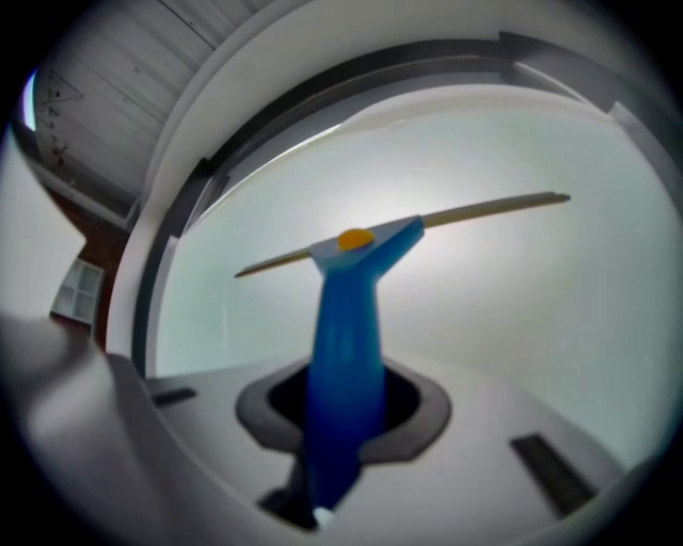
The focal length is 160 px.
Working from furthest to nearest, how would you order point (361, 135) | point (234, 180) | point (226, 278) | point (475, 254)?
point (234, 180)
point (226, 278)
point (361, 135)
point (475, 254)

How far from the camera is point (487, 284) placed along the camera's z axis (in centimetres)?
8.4

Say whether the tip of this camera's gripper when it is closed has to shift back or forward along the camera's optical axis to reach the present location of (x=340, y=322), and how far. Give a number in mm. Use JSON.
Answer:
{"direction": "back", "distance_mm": 33}

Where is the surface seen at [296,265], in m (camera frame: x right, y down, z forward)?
(-0.050, -0.003, 0.158)

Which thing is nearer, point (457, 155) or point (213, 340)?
point (457, 155)

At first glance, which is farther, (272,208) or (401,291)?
(272,208)

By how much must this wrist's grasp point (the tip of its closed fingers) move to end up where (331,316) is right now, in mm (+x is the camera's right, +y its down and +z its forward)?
(0, -30, -31)

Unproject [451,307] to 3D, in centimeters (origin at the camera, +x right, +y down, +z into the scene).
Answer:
(6.9, 2.5, 9.1)

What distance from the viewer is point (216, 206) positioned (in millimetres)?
380

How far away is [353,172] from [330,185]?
0.03 meters

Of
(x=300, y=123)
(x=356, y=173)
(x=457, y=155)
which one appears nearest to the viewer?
(x=457, y=155)

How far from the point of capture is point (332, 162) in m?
0.19

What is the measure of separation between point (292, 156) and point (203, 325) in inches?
13.54

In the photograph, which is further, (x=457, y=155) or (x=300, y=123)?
(x=300, y=123)

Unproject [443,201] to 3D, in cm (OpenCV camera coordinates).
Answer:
(8.0, -5.5, 11.4)

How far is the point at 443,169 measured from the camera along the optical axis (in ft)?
0.40

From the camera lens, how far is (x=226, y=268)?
226mm

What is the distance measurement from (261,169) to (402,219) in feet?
1.14

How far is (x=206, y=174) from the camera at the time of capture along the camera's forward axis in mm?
714

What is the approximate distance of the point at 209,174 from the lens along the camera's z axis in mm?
731

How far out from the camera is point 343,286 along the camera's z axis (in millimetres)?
82

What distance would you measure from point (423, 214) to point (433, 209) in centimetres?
1.0

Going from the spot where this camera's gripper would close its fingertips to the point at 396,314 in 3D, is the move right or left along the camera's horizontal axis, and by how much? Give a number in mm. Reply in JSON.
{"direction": "right", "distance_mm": 42}

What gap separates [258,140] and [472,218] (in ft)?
2.90

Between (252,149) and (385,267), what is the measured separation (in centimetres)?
88.1

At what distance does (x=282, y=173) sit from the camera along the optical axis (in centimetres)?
24.5

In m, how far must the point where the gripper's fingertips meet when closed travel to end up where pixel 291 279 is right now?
0.08
